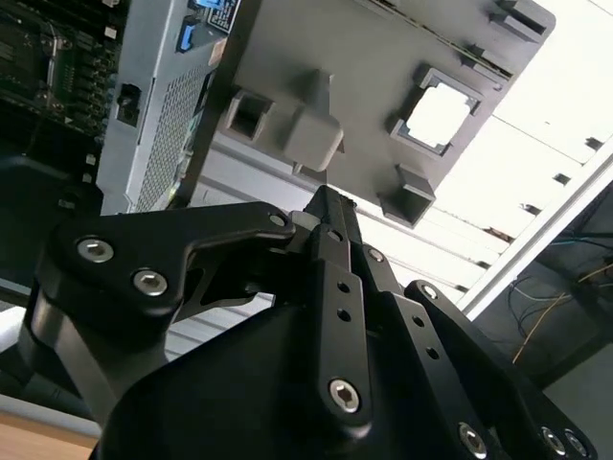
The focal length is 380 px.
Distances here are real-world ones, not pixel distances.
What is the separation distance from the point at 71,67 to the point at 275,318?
0.337 metres

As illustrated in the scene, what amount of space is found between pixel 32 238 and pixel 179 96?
0.169m

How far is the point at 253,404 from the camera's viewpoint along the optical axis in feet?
0.205

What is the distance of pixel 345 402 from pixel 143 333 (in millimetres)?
37

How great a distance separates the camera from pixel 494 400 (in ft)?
0.294

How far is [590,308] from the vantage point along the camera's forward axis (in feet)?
4.550

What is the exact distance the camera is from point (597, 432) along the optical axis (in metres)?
1.493

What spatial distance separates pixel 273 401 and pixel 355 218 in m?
0.095

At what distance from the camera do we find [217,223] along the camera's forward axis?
0.097 m

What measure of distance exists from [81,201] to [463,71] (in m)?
0.356

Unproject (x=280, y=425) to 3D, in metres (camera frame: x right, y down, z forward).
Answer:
(-0.004, 0.032, 0.061)

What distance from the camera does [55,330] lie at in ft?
0.233

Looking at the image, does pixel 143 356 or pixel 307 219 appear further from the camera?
pixel 307 219

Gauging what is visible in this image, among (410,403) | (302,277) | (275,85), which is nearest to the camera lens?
(410,403)

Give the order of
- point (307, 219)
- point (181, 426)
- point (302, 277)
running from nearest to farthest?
point (181, 426)
point (302, 277)
point (307, 219)

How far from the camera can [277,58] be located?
316 millimetres

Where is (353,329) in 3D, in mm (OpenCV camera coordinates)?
(10, 21, 79)

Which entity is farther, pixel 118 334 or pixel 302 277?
pixel 302 277

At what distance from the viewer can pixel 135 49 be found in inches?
6.54

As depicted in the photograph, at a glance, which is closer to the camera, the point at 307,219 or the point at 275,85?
the point at 307,219

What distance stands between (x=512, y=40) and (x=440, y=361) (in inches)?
12.44

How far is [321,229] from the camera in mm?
119

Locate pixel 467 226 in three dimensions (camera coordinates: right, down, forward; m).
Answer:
(0.173, -0.001, 0.402)
